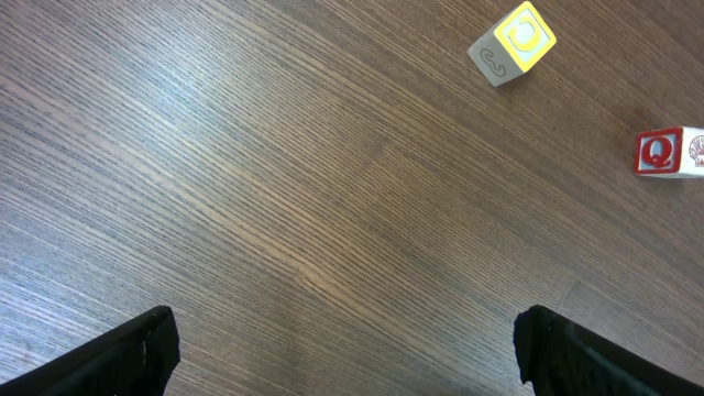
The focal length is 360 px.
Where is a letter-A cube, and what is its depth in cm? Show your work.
Location: (519, 40)
Edges: (495, 24), (531, 67)
Size in pixels = √((531 − 495)² + (67 − 24)²) = 56 px
Physical size ≈ 3.1 cm
Depth = focal length × physical size ÷ size in pixels = 360 × 3.1 ÷ 56 = 19.9 cm
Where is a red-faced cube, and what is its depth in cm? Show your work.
Location: (671, 147)
Edges: (669, 129), (669, 176)
Size in pixels = 176 − 129 = 47 px
Physical size ≈ 3.1 cm
Depth = focal length × physical size ÷ size in pixels = 360 × 3.1 ÷ 47 = 23.7 cm
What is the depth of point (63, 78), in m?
0.185
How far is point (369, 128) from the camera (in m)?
0.216
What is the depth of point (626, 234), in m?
0.251
